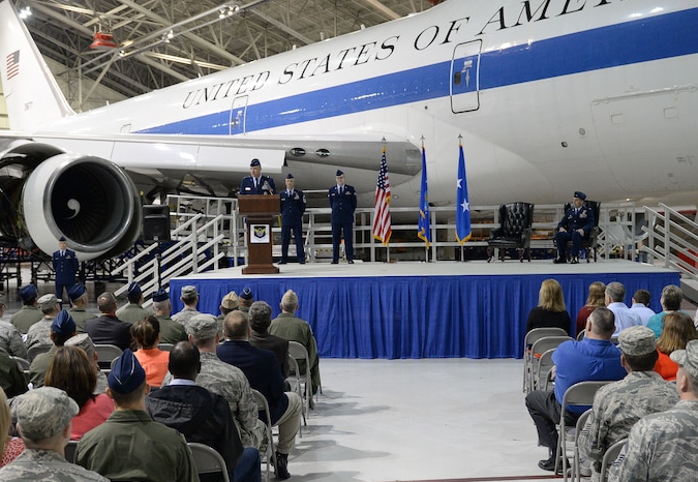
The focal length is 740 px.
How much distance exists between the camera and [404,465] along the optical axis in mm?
4292

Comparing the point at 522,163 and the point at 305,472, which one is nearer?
the point at 305,472

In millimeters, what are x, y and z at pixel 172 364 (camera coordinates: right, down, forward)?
(-724, 506, 3010)

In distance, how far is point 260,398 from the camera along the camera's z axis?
3796 mm

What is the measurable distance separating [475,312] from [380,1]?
16.5 metres

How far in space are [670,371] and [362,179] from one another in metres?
8.03

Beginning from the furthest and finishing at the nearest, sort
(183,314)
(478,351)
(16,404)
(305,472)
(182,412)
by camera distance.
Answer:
(478,351), (183,314), (305,472), (182,412), (16,404)

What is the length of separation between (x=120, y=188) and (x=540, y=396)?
7.26 metres

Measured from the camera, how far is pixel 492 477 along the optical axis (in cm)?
407

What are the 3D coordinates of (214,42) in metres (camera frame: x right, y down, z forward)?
(-5.25, -7.73, 28.77)

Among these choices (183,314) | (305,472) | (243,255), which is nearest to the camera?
(305,472)

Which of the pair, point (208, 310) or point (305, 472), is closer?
point (305, 472)

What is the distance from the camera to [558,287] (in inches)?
247

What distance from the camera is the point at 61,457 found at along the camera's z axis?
79.2 inches

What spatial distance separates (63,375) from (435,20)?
8.96m

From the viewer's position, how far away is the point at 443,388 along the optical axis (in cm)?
652

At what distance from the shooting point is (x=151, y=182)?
12.6m

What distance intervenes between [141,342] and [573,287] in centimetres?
531

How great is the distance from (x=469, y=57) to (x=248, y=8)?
43.6 feet

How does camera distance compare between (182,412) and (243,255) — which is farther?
(243,255)

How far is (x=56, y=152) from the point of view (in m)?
9.85

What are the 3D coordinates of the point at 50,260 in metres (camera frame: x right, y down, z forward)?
(-4.14, 0.26, 10.18)

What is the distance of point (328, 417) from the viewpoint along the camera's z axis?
5.60 metres
